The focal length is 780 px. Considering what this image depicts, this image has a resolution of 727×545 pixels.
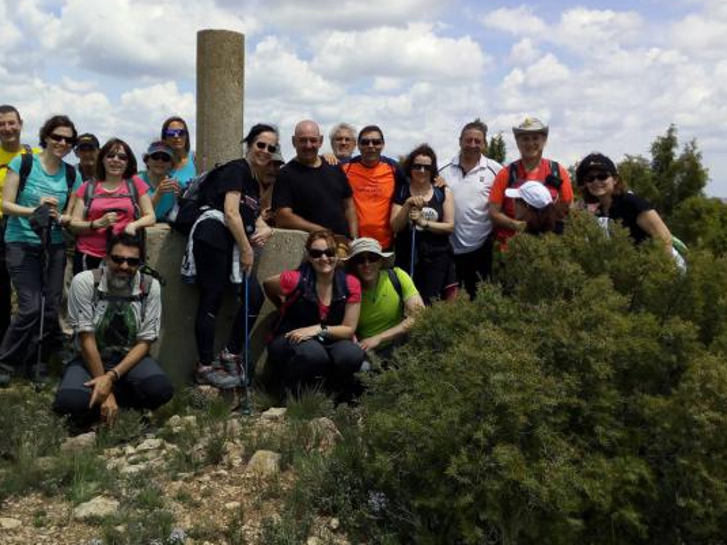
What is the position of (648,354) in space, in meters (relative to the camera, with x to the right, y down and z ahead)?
(1.53, 0.44, 4.32)

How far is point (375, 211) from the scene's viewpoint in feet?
20.4

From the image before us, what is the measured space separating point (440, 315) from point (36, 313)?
315 cm

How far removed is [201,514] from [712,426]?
262 centimetres

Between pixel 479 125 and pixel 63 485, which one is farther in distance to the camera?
pixel 479 125

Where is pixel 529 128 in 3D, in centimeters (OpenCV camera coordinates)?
(125, -109, 598)

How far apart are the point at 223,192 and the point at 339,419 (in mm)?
1822

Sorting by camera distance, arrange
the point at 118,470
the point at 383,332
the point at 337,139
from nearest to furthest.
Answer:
the point at 118,470, the point at 383,332, the point at 337,139

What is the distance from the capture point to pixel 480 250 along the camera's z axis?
645 cm

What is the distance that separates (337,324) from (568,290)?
1660 millimetres

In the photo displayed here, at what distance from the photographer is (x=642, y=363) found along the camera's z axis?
4.35 meters

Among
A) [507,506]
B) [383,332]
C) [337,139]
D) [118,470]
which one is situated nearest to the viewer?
[507,506]

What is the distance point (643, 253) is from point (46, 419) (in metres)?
3.94

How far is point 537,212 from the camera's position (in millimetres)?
5743

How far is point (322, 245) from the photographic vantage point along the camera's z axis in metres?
5.41

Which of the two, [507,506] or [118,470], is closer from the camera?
[507,506]

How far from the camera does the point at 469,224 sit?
6.39 metres

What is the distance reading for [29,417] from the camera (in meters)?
4.99

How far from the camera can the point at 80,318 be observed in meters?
5.09

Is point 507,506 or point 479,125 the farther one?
point 479,125

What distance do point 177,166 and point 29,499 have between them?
3.18 metres

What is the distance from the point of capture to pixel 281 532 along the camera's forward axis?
388 centimetres

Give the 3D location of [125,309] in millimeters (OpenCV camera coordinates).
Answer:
(-1604, 248, 5223)
